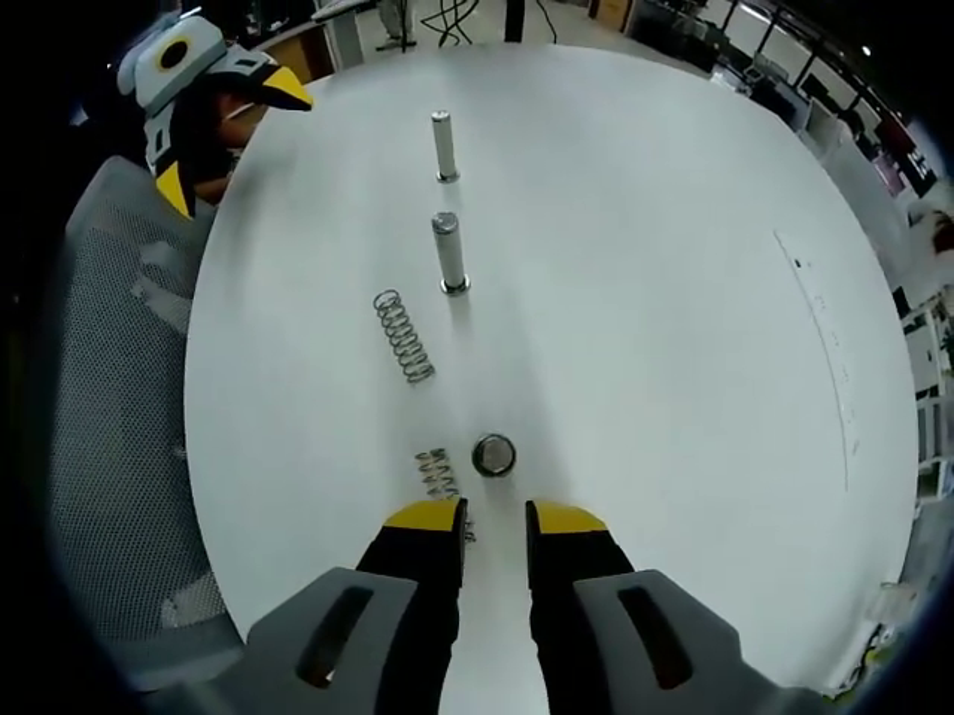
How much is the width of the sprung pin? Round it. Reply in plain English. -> Width-wise, the sprung pin comes in at 2 cm.
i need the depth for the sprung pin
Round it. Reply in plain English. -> The camera's distance to the sprung pin comes out to 16 cm.
